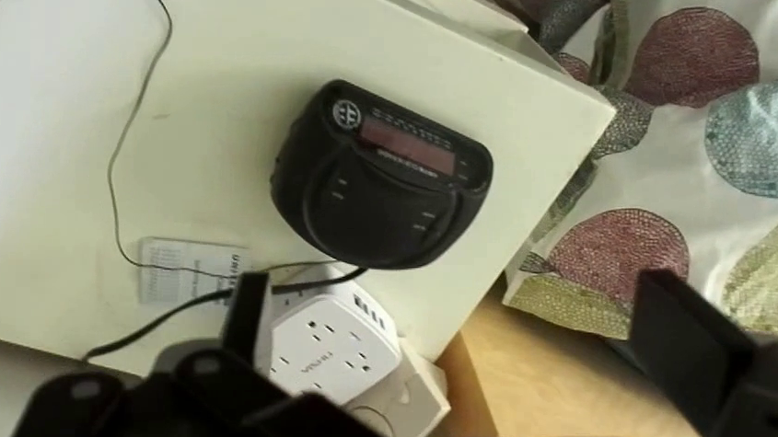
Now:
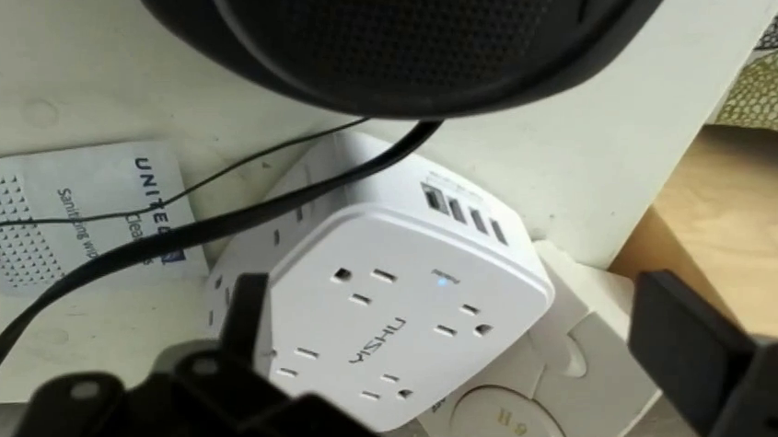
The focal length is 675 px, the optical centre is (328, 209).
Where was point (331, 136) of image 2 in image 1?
[320, 265]
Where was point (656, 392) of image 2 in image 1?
[436, 412]
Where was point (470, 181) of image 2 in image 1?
[374, 300]
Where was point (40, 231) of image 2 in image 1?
[178, 275]
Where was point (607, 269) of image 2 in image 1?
[432, 361]
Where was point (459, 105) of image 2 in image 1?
[375, 265]
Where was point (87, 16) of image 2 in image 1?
[240, 196]
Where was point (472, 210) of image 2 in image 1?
[372, 311]
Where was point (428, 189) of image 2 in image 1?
[356, 297]
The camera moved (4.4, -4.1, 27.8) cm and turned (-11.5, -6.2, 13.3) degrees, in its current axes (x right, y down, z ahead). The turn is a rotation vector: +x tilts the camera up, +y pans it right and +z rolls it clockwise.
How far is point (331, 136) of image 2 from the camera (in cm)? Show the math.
Match in image 1: (320, 265)
Lens distortion: small
With the camera's turn undone = (320, 265) rotated by (11.5, 6.2, -13.3) degrees = (390, 122)
Parallax in x = 390 - 331 = 59 px
Pixels from centre = 390 - 328 = 62 px
Depth = (focal length * move right - pixels from centre * move ahead) / parallax = (675 * 4.4 - 62 * 27.8) / 59 = (2970 - 1723.6) / 59 = 1246.4 / 59 = 21.1 cm
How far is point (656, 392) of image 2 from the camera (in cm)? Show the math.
Match in image 1: (436, 412)
Lens distortion: small
With the camera's turn undone = (436, 412) rotated by (11.5, 6.2, -13.3) degrees = (535, 237)
Parallax in y = 237 - 392 = -155 px
Pixels from centre = 237 - 209 = 28 px
Depth = (focal length * move down - pixels from centre * move ahead) / parallax = (675 * (-4.1) - 28 * 27.8) / (-155) = (-2767.5 - 778.4) / (-155) = -3545.9 / (-155) = 22.9 cm
